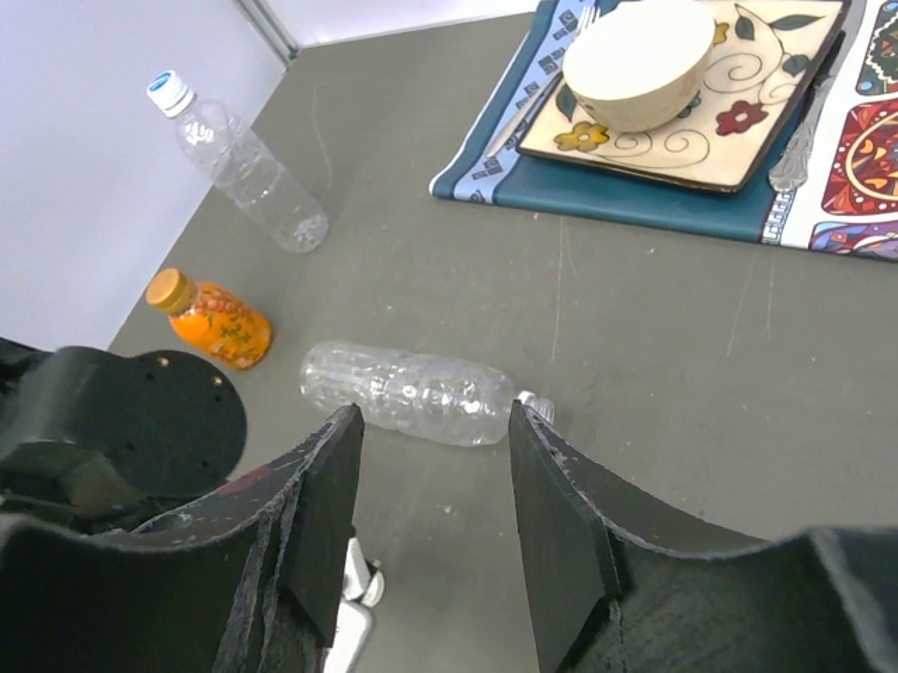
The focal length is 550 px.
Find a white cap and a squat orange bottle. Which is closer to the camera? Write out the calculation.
White cap: pixel (170, 91), depth ≈ 46.0 cm
Squat orange bottle: pixel (206, 316), depth ≈ 50.7 cm
Compare the depths: 46.0 < 50.7
Closer: white cap
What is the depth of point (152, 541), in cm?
6.1
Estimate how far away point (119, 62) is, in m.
0.72
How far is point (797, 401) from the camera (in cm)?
34.0
